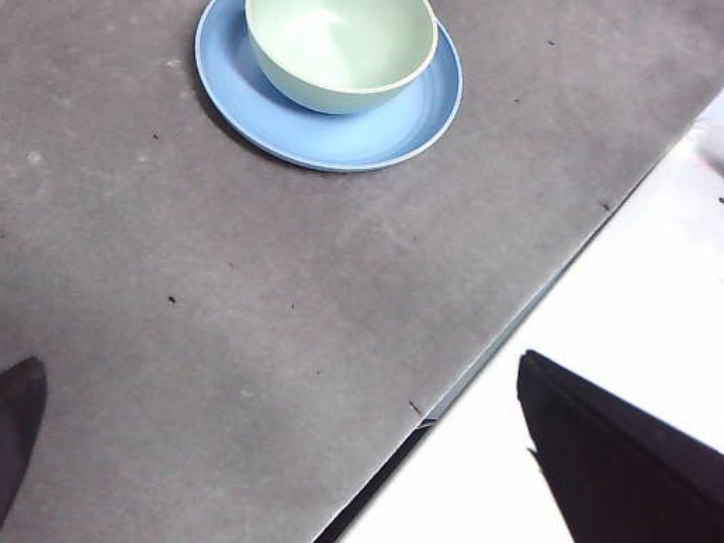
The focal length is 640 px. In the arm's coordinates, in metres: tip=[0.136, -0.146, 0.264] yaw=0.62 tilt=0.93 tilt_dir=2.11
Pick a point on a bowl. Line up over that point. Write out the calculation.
Bowl: at (339, 28)
Going straight down, the gripper lands at: (236, 534)
Error right in the image ≈ 0.068 m
Error up in the image ≈ 0.363 m
Image right, in the arm's axes = (cos(yaw), sin(yaw)) = (cos(0.62), sin(0.62)) = (0.814, 0.581)
Image up, in the arm's axes = (-sin(yaw), cos(yaw)) = (-0.581, 0.814)
Move = error right × image right + error up × image up = 0.068 × (0.814, 0.581) + 0.363 × (-0.581, 0.814) = (-0.156, 0.335) m
New position = tip + move = (0.136, -0.146) + (-0.156, 0.335) = (-0.020, 0.189) m
Length of the move = √((-0.156)² + 0.335²) = 0.370 m
Lined up before the move (within 0.02 m)? 0.370 ≥ 0.02, so no
